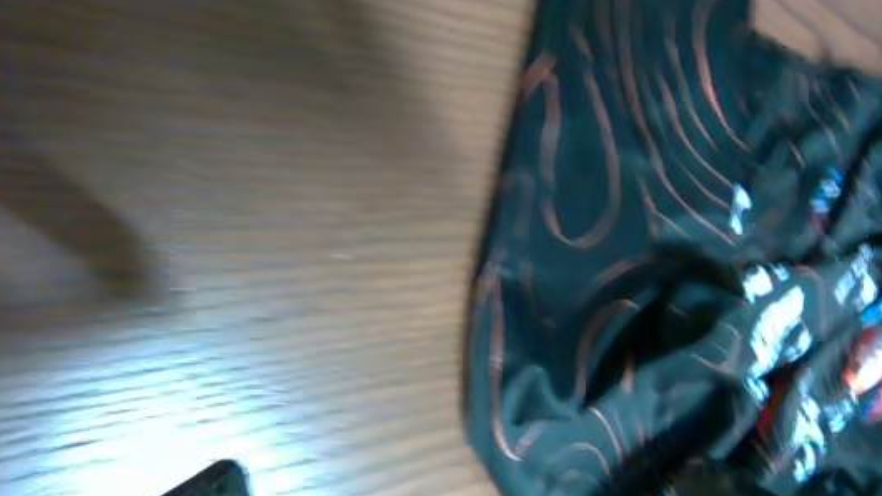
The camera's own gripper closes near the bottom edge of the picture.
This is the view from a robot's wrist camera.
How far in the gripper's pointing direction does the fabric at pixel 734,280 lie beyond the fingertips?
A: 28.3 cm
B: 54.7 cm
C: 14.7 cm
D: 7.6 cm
C: 14.7 cm
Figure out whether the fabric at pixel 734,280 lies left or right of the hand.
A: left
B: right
B: right
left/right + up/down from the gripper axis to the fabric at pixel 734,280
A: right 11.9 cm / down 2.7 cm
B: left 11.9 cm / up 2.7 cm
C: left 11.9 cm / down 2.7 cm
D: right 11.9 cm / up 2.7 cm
A: right 11.9 cm / down 2.7 cm
